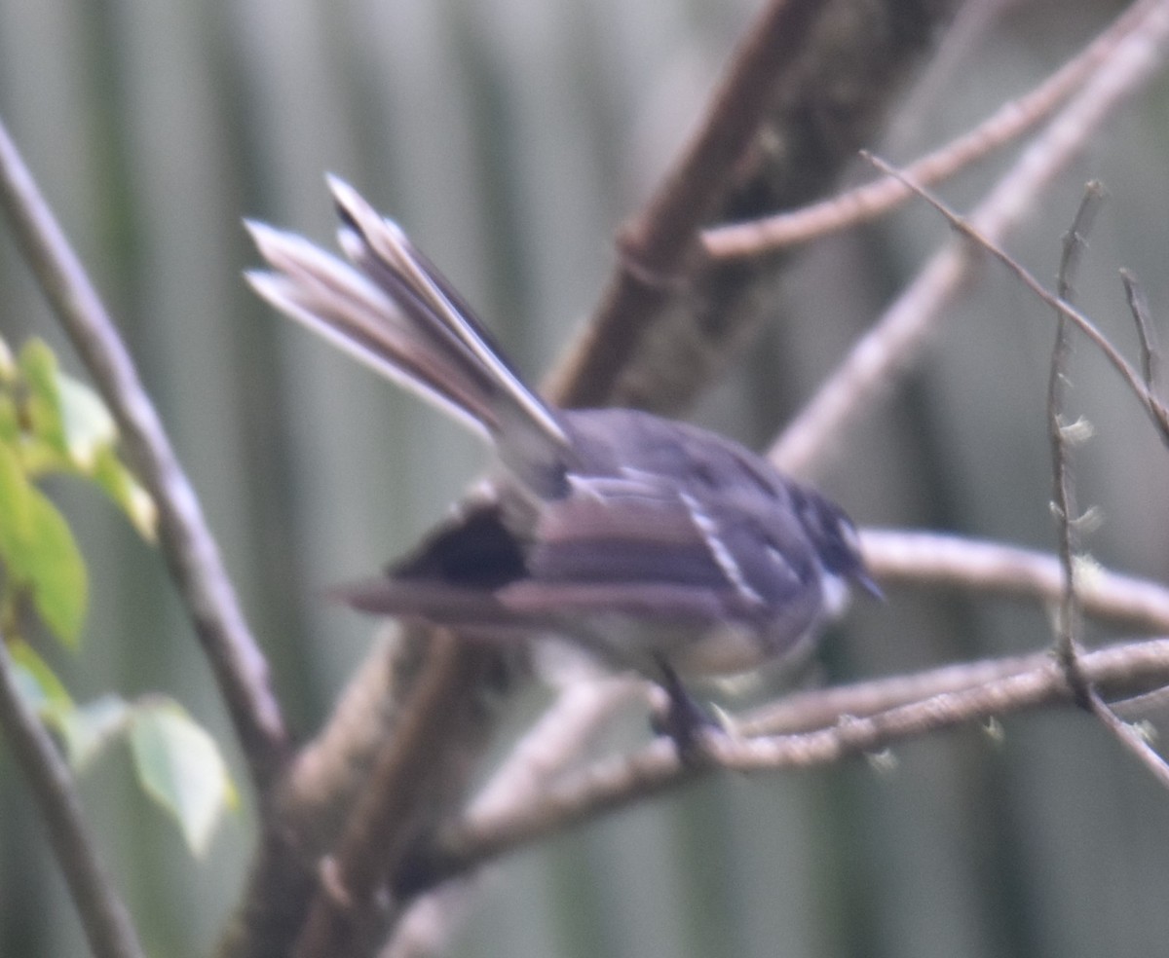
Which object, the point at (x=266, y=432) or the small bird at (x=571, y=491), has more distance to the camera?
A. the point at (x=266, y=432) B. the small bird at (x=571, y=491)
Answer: A
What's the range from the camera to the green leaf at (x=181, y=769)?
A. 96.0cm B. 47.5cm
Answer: B
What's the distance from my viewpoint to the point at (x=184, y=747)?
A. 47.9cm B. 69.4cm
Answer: A
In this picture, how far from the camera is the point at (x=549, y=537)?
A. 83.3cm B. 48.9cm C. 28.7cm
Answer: B
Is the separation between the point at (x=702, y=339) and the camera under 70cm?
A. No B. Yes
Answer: B
